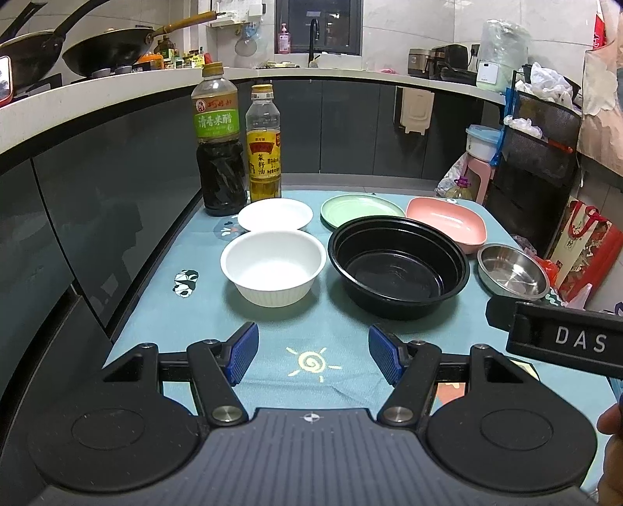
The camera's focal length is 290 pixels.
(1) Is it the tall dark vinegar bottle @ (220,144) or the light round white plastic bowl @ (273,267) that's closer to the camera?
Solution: light round white plastic bowl
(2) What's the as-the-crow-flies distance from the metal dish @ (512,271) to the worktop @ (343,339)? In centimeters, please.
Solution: 29.9
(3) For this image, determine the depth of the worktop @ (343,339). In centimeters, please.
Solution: 28.8
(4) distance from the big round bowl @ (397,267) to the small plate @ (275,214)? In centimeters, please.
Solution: 19.7
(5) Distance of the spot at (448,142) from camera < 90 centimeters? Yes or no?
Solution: no
